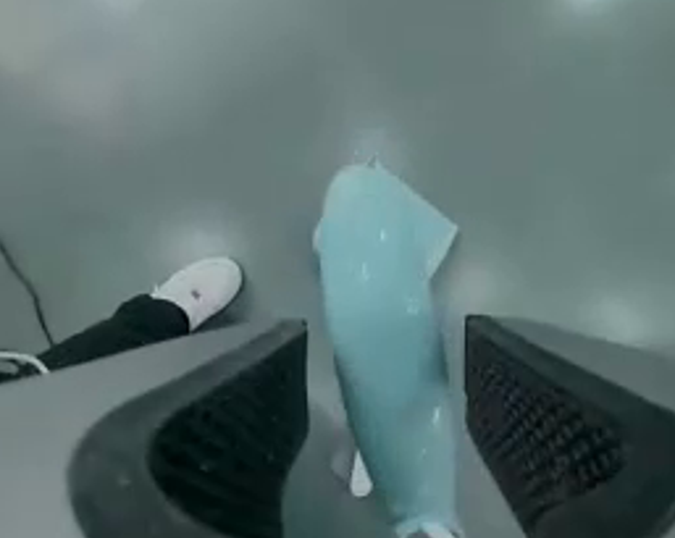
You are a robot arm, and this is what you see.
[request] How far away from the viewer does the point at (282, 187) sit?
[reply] The camera is 858 millimetres from the point at (282, 187).
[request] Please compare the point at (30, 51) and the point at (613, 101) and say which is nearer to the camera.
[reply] It looks like the point at (30, 51) is nearer.
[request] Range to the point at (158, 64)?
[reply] About 832 millimetres.
